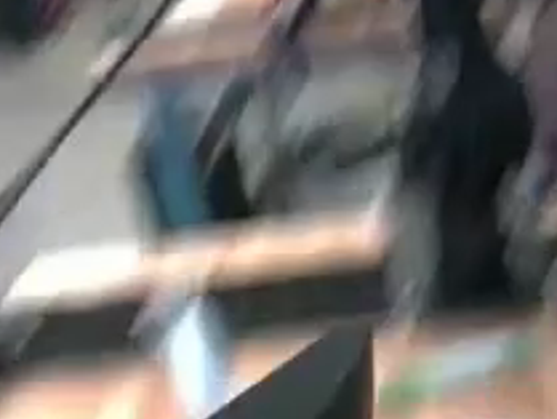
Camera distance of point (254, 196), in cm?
About 182.5 centimeters.

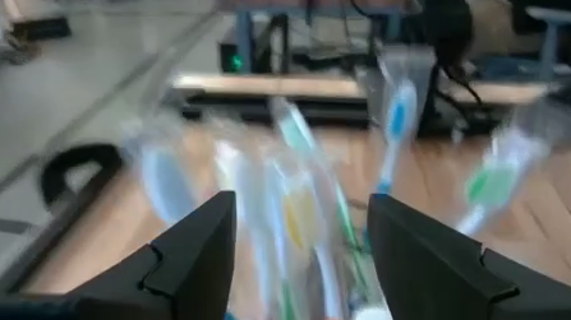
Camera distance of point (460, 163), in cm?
About 50.5 centimeters.

